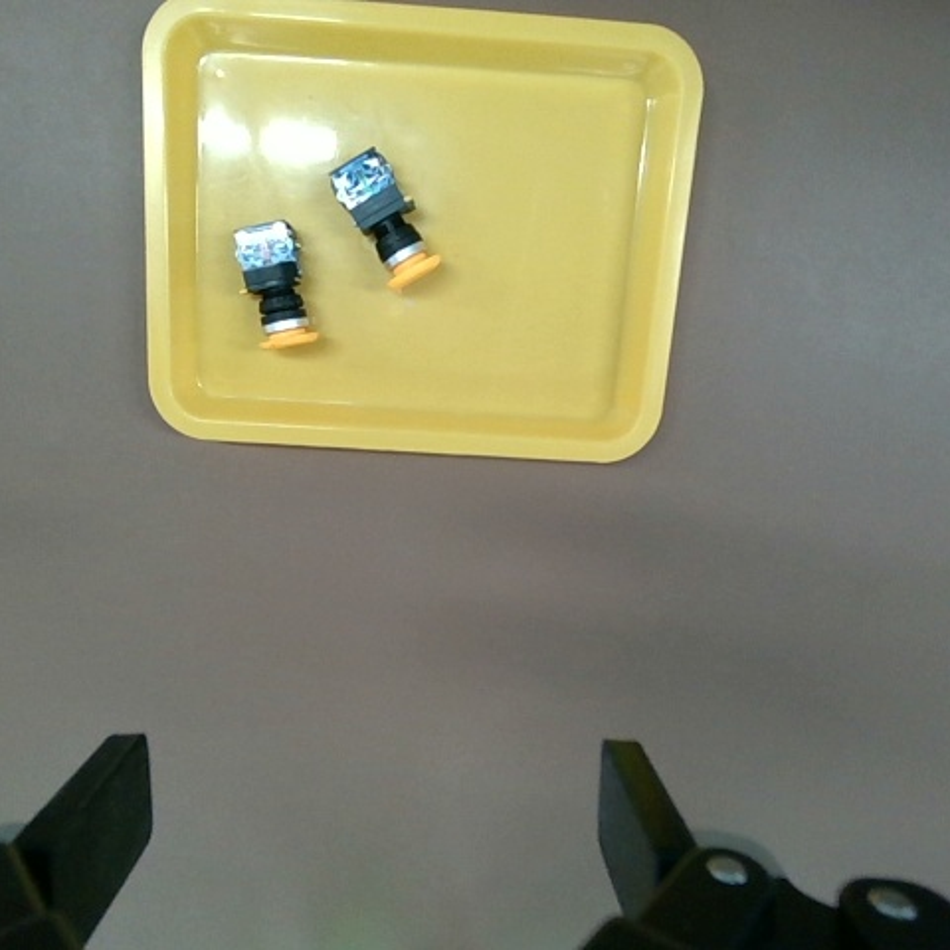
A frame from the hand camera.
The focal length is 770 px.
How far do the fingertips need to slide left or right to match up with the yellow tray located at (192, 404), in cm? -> Left: 14.4 centimeters
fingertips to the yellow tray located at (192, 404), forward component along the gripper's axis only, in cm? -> 35.1 centimeters
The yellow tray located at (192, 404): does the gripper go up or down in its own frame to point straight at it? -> Up
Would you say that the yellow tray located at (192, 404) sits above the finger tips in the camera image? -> Yes
